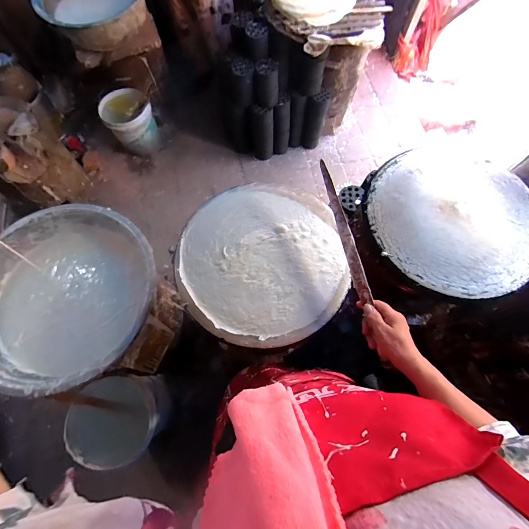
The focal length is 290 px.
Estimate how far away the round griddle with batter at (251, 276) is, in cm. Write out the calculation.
Edge pixels: (174, 266), (348, 266)
Physical span ≈ 37.2 cm
Apparent span = 348 - 174 = 174 px
Distance from the camera = focal length × physical span / apparent span = 290 × 37.2 / 174 = 62.0 cm
